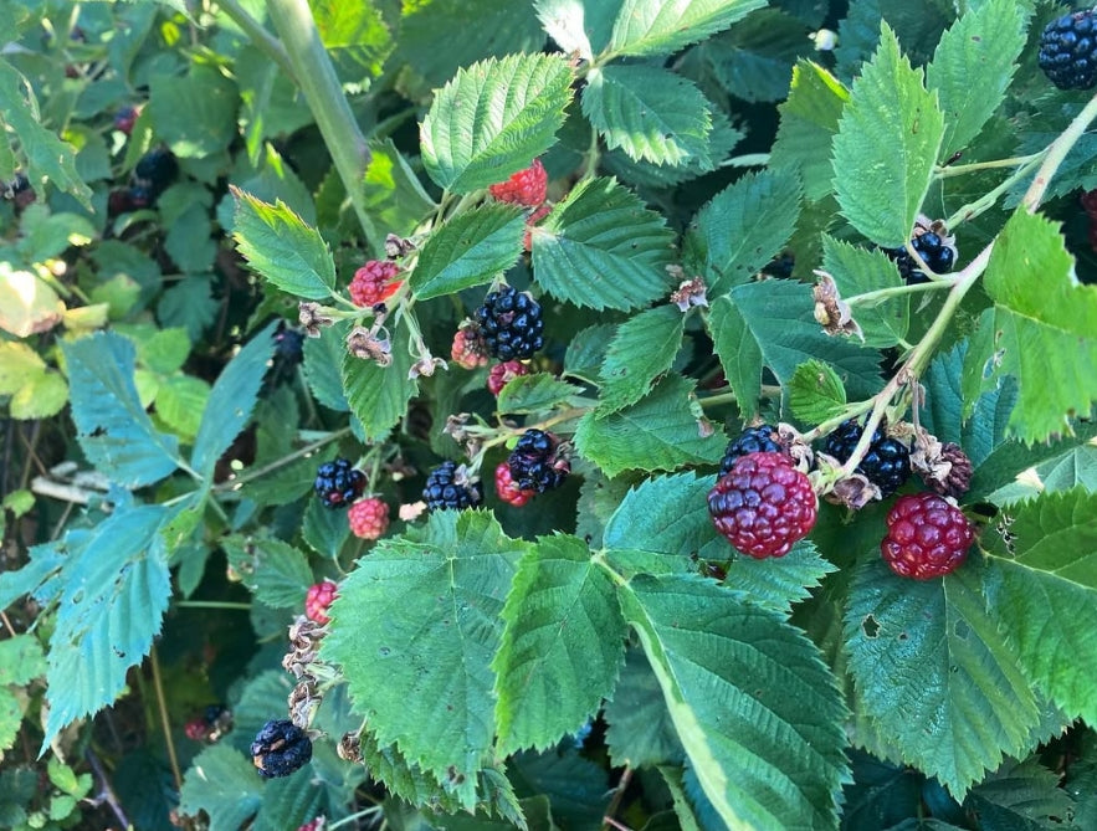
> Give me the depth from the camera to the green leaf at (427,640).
~10.7 inches
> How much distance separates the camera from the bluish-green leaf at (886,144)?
~10.2 inches
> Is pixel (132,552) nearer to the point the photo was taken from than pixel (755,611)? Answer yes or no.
No
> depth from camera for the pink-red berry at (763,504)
~9.0 inches
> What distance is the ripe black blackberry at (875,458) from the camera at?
~9.6 inches
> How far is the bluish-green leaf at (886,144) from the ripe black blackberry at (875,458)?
~2.8 inches
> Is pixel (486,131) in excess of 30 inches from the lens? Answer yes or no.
No
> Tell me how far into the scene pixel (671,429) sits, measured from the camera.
~11.3 inches
